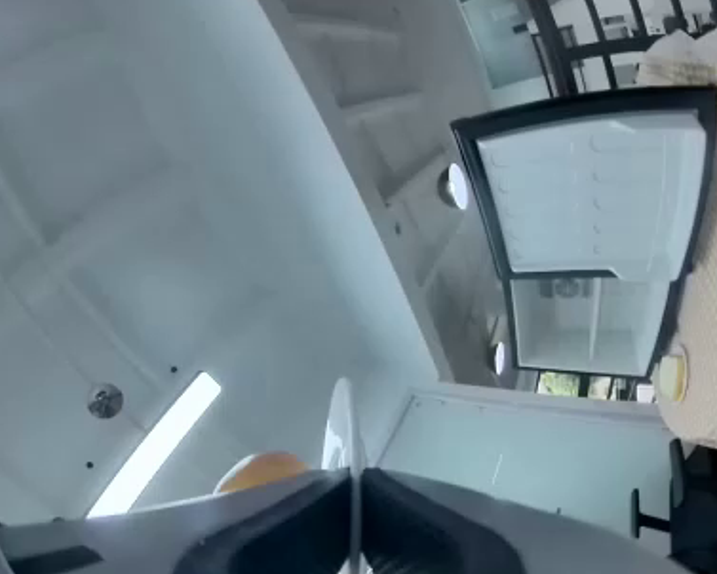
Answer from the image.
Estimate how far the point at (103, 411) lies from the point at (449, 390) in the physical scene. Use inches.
90.4 inches
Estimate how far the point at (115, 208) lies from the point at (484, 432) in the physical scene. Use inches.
128.0 inches
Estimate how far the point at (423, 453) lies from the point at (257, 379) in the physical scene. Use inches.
68.0 inches
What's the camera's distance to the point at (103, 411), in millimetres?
1054 millimetres
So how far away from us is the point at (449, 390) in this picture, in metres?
2.150 metres
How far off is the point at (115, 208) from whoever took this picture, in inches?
72.7 inches
